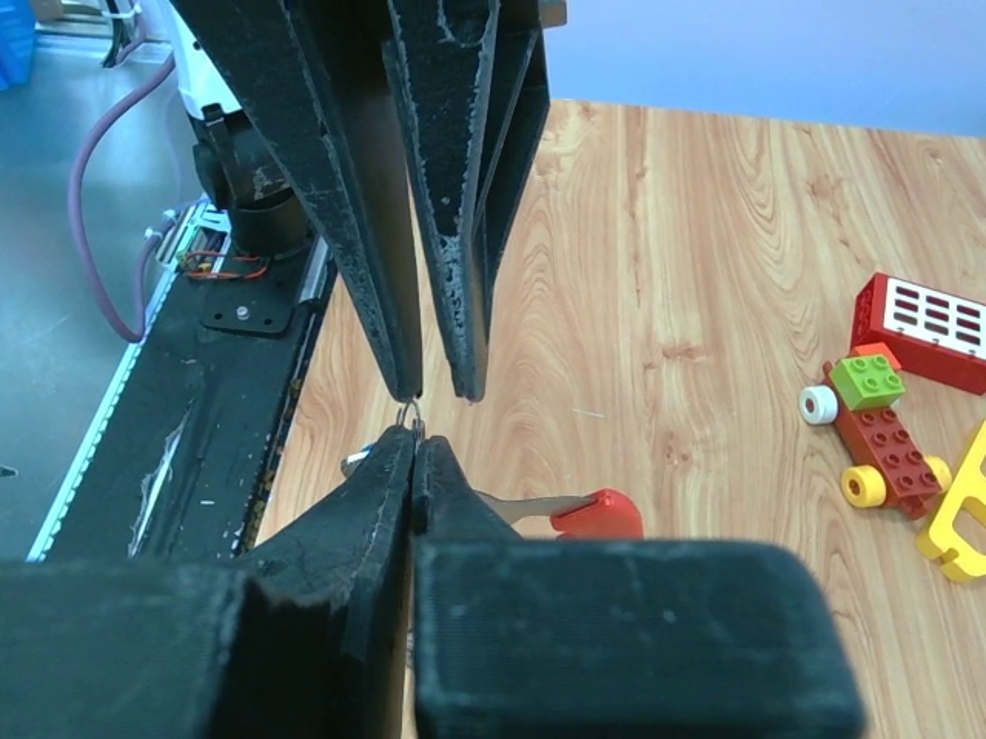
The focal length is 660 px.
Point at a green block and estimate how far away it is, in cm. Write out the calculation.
Pixel: (869, 385)
Opposite edges: (851, 357), (882, 407)
Size in pixels = sqrt((882 - 851)^2 + (407 - 357)^2) = 59 px
Physical size: about 3.8 cm
Depth = focal length * physical size / size in pixels = 660 * 3.8 / 59 = 42.5 cm
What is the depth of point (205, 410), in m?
0.480
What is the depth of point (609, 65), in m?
0.715
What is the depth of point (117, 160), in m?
0.633
